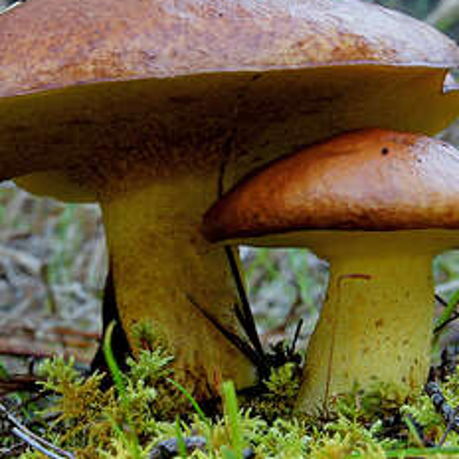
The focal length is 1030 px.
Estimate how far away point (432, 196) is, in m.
0.17
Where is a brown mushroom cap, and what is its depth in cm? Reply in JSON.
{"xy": [143, 91], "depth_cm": 17.8}
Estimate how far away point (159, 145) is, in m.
0.20
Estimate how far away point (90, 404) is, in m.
0.19
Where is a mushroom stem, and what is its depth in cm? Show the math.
Pixel: (175, 279)
Edges: (139, 184), (216, 392)
Size in the image = √((216 - 139)² + (392 - 184)²) = 222 px
True size ≈ 4.6 cm
Depth = focal length × true size / size in the image = 1030 × 4.6 / 222 = 21.3 cm
